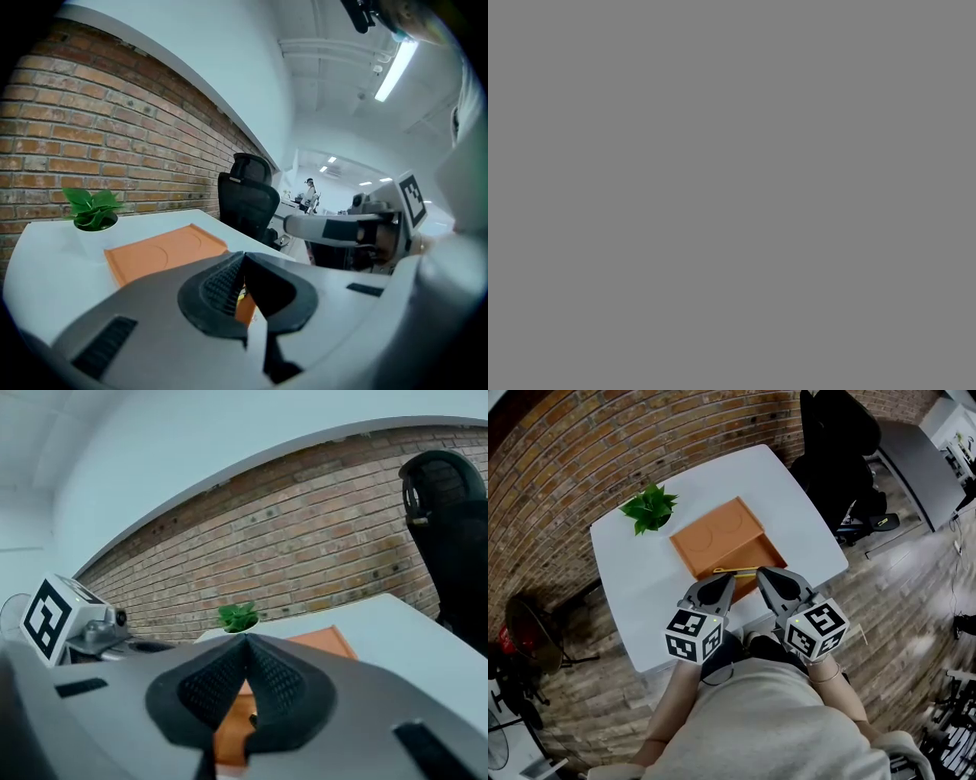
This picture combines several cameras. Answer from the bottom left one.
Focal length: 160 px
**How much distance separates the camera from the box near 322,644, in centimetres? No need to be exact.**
About 30 centimetres

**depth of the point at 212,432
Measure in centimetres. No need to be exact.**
About 53 centimetres

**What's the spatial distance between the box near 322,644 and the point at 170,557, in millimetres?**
About 919 millimetres

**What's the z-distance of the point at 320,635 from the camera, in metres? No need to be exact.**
About 0.33 metres

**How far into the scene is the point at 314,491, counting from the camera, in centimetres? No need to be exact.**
About 59 centimetres

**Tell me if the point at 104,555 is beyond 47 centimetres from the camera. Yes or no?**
Yes

